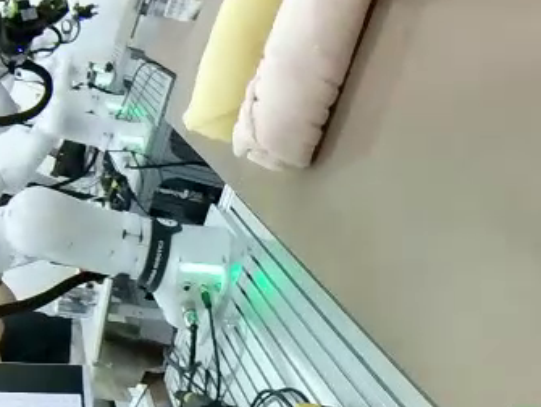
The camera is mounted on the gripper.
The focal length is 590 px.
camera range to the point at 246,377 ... 88.3 cm
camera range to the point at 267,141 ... 48.5 cm
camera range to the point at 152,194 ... 209.1 cm
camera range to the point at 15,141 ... 196.0 cm
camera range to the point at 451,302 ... 32.4 cm
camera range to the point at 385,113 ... 43.4 cm
